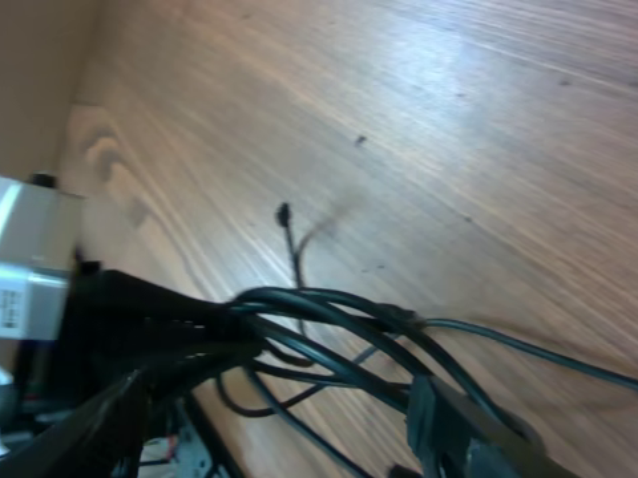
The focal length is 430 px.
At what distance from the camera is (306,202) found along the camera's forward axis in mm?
405

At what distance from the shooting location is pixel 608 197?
0.873 feet

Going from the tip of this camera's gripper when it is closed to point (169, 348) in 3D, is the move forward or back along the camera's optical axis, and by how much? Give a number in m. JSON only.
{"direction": "forward", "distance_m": 0.093}

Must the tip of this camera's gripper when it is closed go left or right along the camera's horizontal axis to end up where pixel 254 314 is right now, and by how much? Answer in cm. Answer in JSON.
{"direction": "left", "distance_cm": 2.4}

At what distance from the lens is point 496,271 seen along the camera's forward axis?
0.303m

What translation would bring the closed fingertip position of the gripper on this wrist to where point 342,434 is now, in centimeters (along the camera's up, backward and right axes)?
(-13.6, -28.4, 2.8)

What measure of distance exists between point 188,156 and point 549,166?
0.392 metres

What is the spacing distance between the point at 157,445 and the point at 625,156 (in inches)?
19.45

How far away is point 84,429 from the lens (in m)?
0.064

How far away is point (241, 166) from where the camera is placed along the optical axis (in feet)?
1.509

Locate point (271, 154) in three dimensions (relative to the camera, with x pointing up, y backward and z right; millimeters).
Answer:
(85, -432, -48)

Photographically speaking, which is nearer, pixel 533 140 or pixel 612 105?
pixel 612 105

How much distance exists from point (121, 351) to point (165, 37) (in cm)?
50.8

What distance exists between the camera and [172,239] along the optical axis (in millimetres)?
539

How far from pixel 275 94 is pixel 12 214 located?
0.333 m

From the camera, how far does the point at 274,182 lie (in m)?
0.431

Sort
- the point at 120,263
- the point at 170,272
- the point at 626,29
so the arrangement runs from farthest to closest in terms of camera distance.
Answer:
the point at 120,263, the point at 170,272, the point at 626,29

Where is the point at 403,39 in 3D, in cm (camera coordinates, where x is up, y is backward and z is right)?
(15.9, -34.7, 6.6)

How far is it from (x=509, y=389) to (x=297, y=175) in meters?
0.247

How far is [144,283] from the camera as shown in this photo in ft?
0.654

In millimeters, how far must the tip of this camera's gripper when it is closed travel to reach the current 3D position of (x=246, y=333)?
120

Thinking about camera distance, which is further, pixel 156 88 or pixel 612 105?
pixel 156 88

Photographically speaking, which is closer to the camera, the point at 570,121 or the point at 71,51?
the point at 570,121

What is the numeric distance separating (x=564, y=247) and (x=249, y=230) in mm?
284

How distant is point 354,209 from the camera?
0.373 meters

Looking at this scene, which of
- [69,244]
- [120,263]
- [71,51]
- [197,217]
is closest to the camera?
[69,244]

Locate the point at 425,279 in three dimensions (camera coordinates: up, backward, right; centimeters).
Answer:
(-3.1, -33.3, 8.0)
